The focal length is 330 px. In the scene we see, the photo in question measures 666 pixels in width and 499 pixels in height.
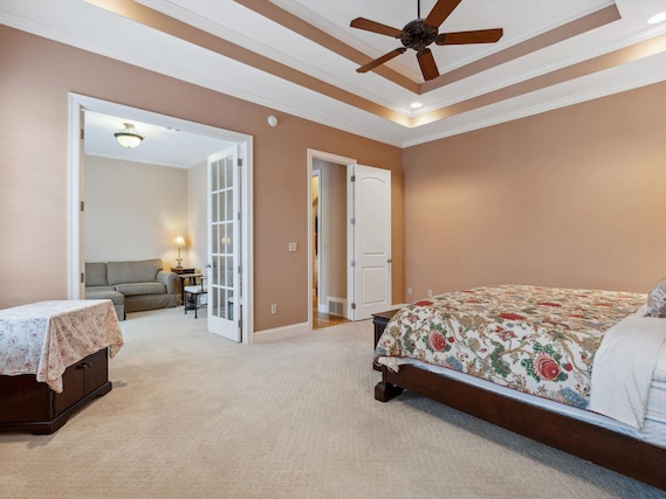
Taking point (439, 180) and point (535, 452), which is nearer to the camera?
point (535, 452)

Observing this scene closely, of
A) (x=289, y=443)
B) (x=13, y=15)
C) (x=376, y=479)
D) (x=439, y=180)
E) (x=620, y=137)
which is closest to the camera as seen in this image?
(x=376, y=479)

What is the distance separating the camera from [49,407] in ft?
6.74

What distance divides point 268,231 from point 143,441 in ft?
8.31

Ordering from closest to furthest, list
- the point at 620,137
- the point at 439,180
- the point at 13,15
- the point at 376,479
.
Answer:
the point at 376,479
the point at 13,15
the point at 620,137
the point at 439,180

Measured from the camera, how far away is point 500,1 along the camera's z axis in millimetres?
3108

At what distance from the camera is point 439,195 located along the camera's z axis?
540 cm

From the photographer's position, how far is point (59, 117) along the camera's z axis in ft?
8.68

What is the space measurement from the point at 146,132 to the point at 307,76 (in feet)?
10.2

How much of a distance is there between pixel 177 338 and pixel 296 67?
3.49 metres

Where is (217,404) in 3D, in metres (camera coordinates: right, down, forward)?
(-0.85, 1.14, 2.44)

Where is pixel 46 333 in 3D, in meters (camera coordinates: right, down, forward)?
(-1.73, 0.51, 1.99)

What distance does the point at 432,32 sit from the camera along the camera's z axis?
8.36 feet

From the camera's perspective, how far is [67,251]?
2661 mm

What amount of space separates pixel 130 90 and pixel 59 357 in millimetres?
2333

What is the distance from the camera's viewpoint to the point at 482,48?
3830 mm

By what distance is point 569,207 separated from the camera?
13.5 feet

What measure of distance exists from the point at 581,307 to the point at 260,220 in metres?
3.17

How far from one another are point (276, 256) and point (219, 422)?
224 cm

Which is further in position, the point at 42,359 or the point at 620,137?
the point at 620,137

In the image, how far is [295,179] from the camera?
435 centimetres

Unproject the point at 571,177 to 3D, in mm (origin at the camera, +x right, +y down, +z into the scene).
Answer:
(2889, -878, 4103)

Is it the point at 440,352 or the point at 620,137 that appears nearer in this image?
the point at 440,352
